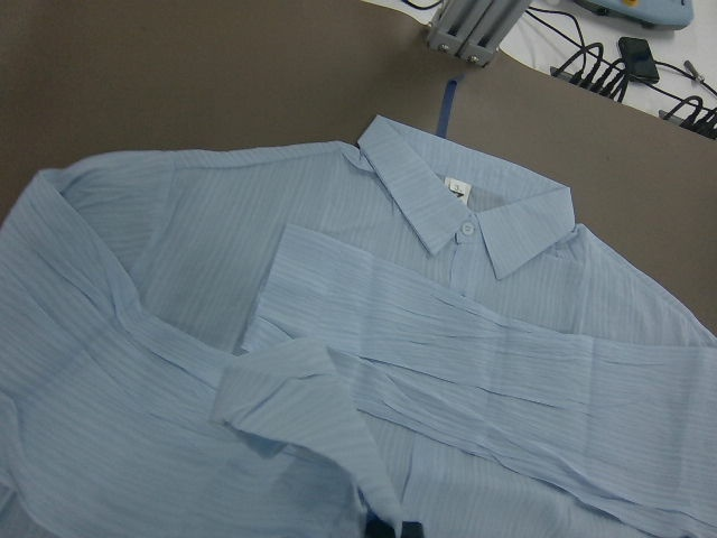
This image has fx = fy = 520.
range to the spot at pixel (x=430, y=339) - 0.42 m
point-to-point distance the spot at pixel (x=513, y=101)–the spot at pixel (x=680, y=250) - 0.23 m
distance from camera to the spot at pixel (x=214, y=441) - 0.35 m
